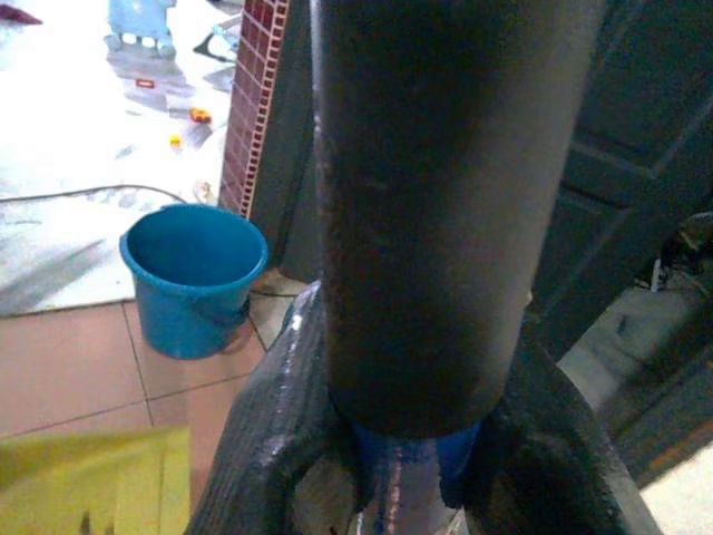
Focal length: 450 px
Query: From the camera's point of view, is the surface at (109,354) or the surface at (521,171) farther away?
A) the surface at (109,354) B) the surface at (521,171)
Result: A
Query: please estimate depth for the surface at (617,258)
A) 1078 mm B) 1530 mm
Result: A
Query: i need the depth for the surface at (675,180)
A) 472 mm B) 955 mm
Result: B
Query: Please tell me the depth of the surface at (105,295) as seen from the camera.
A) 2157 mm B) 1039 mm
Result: B
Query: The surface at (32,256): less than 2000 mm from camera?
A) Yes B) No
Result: A
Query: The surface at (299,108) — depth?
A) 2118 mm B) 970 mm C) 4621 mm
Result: B
